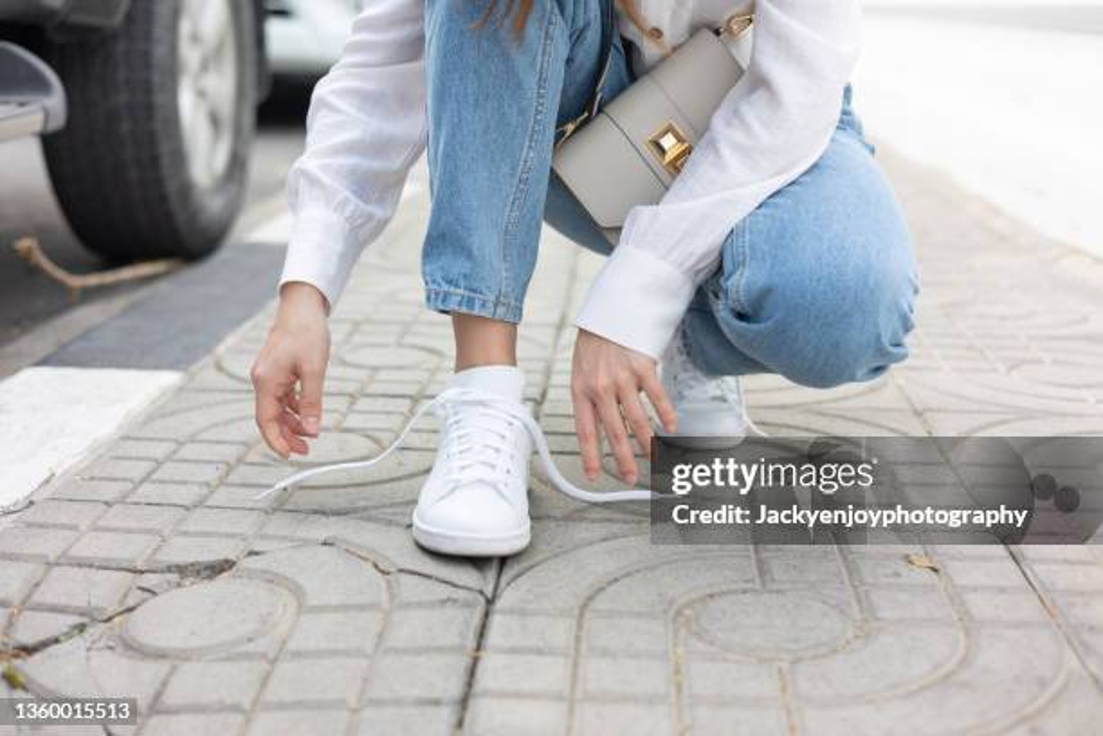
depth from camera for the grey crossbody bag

roughly 5.6 ft

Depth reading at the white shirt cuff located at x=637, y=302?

roughly 5.3 ft

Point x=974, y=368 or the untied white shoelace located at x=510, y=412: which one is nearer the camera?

the untied white shoelace located at x=510, y=412

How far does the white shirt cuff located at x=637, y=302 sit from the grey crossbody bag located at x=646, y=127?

roughly 0.6 ft

